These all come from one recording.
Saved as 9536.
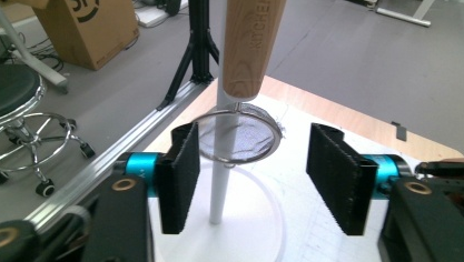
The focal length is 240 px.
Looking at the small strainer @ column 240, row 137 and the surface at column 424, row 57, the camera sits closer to the small strainer @ column 240, row 137.
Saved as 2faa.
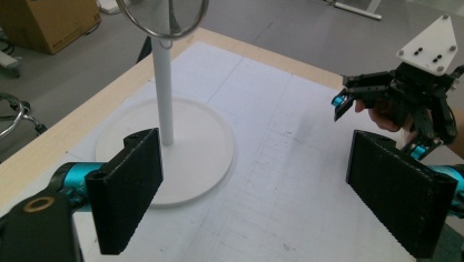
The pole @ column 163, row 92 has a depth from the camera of 29.8 cm.
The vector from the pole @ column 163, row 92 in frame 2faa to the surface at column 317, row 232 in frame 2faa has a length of 27.6 cm.
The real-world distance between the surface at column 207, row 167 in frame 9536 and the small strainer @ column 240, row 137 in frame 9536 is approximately 23.8 cm.
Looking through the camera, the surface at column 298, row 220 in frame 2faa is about 33.5 cm away.
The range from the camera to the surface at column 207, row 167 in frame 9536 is 43.4 cm.
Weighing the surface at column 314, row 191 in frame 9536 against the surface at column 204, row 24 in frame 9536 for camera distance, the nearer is the surface at column 314, row 191 in frame 9536.
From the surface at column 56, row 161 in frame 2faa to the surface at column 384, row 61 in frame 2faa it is 230.7 cm.
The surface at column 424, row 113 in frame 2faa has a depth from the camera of 31.5 cm.
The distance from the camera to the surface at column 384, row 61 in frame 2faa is 197.6 cm.
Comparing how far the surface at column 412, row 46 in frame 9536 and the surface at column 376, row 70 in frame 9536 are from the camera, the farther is the surface at column 412, row 46 in frame 9536.
